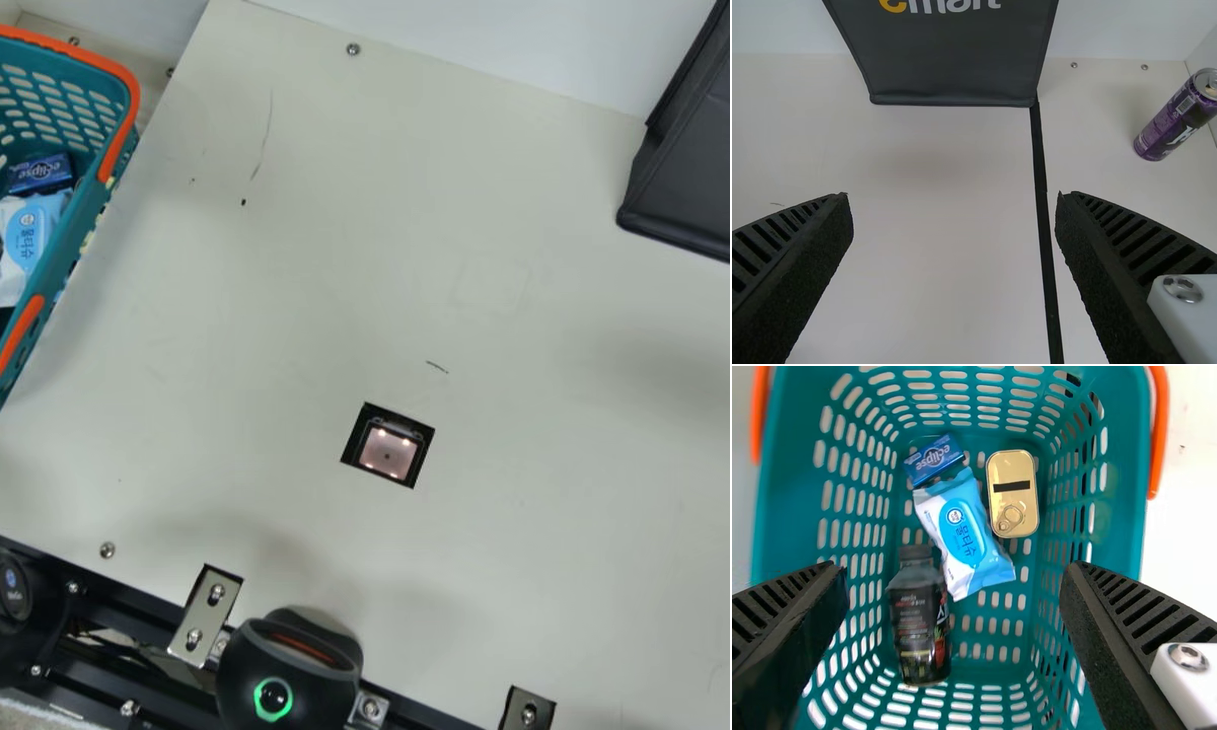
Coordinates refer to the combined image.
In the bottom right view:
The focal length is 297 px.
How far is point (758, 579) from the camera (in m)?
0.199
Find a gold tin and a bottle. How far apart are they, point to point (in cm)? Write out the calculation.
Gold tin: pixel (1012, 493), depth ≈ 34.4 cm
Bottle: pixel (919, 628), depth ≈ 33.2 cm
Gap across the image ≈ 18.6 cm
Depth gap = 34.4 - 33.2 = 1.2 cm
Total distance = sqrt(gap across the image^2 + depth gap^2) = sqrt(18.6^2 + 1.2^2) = 18.6 cm
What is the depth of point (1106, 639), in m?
0.077
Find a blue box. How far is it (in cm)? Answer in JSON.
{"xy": [934, 459], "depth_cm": 37.1}
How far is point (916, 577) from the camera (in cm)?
33.9
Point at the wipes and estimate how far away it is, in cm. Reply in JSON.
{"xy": [963, 535], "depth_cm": 33.7}
